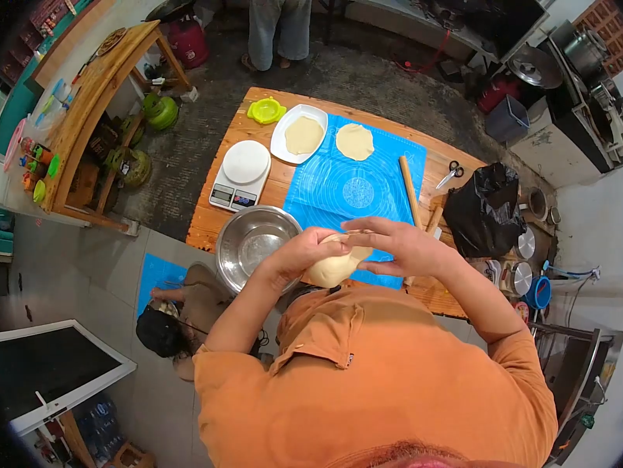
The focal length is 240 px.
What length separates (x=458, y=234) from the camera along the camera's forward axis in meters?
0.644

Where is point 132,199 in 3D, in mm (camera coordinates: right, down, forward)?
(-1296, -245, 1352)

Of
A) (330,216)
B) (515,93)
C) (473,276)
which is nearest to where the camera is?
(473,276)

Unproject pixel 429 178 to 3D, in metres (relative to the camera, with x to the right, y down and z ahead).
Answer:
(0.389, -0.186, 0.710)

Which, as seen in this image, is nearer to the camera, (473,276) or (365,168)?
(473,276)

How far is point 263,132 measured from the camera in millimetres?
706

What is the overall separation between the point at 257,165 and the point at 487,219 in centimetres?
67.6

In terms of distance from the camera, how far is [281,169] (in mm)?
693

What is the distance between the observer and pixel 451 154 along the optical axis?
0.716 meters

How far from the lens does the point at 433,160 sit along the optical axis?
0.717 m

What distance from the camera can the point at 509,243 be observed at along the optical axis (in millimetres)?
551

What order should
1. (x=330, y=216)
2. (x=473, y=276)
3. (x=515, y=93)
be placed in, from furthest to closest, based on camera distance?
(x=515, y=93) → (x=330, y=216) → (x=473, y=276)

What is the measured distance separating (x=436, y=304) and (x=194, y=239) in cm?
77.5

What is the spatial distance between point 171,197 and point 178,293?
0.674m

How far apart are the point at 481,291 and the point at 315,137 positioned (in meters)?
0.613

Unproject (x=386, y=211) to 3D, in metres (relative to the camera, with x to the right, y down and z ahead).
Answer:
(0.223, -0.067, 0.686)

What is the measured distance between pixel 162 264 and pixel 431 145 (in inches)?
64.67

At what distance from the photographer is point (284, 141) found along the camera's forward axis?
0.693 meters

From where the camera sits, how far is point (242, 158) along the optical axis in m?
0.659

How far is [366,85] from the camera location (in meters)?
1.580

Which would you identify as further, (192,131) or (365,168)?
(192,131)

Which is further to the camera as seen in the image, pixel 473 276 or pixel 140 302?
pixel 140 302

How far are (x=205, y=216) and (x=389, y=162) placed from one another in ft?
1.917
